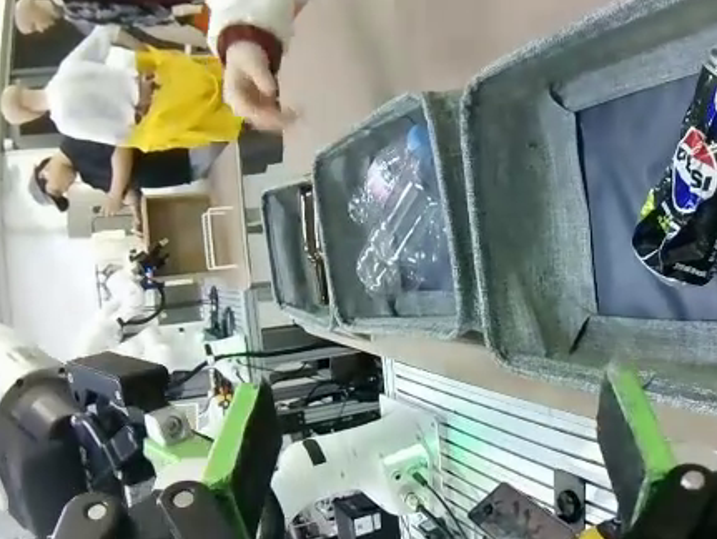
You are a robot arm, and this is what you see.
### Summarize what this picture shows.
A gripper with green-lined fingers is near a row of grey fabric bins holding a Pepsi can, clear plastic and another item, with robot equipment and people in the background.

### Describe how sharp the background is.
Somewhat soft and blurry

### Which has the lower depth value, the spot at pixel x=248, y=290 or the dark can at x=706, y=163?
The dark can at x=706, y=163.

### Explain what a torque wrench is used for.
It tightens bolts or nuts to a specific torque so they are neither too loose nor too tight.

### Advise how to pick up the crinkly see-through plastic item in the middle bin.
Grip it gently but securely, since thin plastic crushes and slips easily.

### Answer this for the image: the spot at pixel x=160, y=509 closer to the camera than the spot at pixel x=593, y=232?
Yes.

